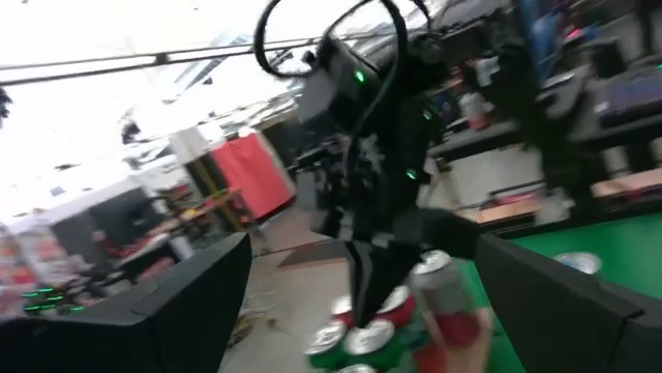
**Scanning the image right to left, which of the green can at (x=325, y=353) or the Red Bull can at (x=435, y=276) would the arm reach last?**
the green can

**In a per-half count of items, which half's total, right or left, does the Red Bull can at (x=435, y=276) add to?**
right

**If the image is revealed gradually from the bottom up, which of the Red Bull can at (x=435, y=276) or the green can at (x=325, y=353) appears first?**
the green can

